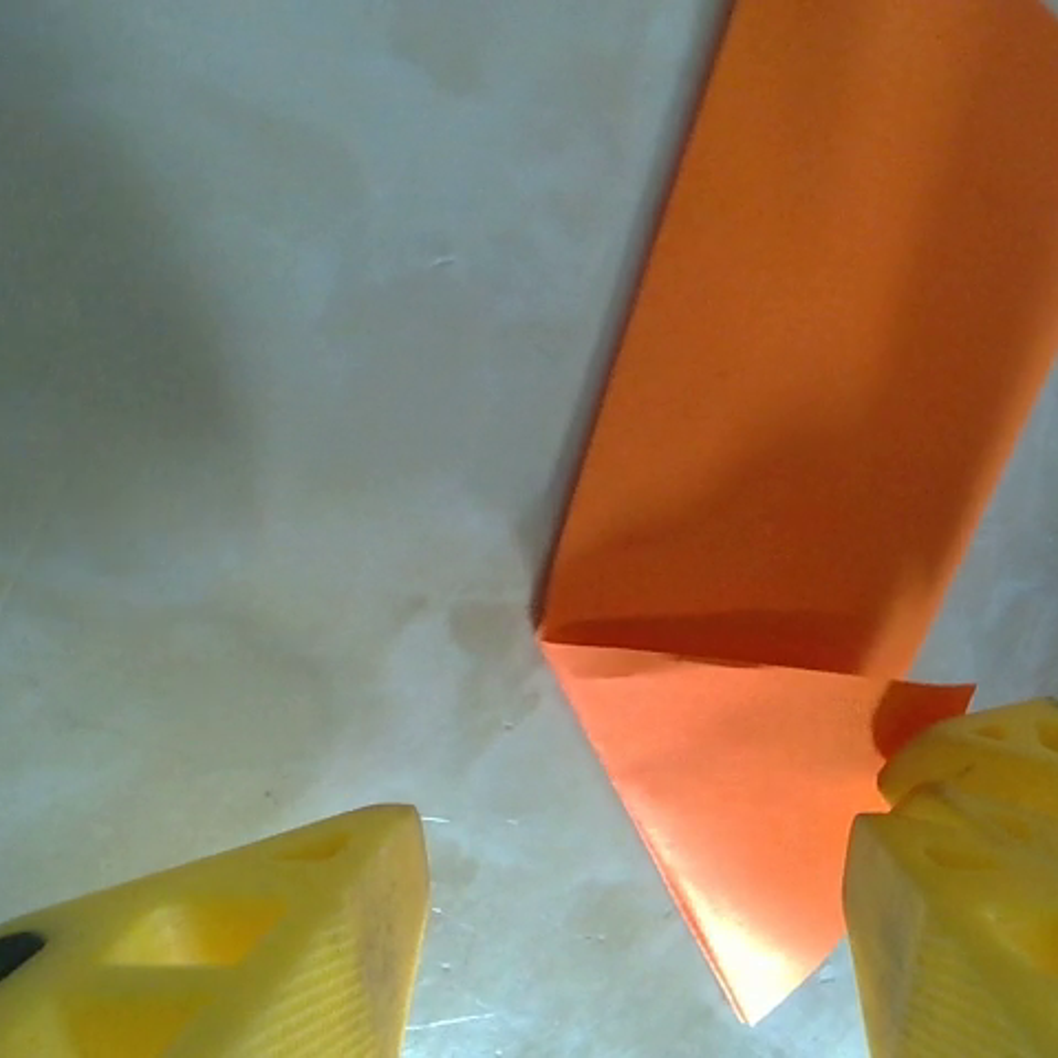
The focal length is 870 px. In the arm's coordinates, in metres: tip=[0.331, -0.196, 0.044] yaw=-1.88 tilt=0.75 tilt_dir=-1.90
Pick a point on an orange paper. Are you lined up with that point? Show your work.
Orange paper: at (911, 170)
Spot straight below the gripper: (492, 731)
Error right in the picture ≈ 0.072 m
Error up in the picture ≈ 0.064 m
Picture right, in the arm's axes = (cos(yaw), sin(yaw)) = (cos(-1.88), sin(-1.88)) = (-0.304, -0.953)
Picture up, in the arm's axes = (-sin(yaw), cos(yaw)) = (0.953, -0.304)
Move = error right · picture right + error up · picture up = 0.072 · (-0.304, -0.953) + 0.064 · (0.953, -0.304) = (0.039, -0.088) m
Target = tip + move = (0.331, -0.196) + (0.039, -0.088) = (0.370, -0.284) m
Distance to move = √(0.039² + (-0.088)²) = 0.096 m
Lined up (within 0.02 m)? 0.096 ≥ 0.02, so no
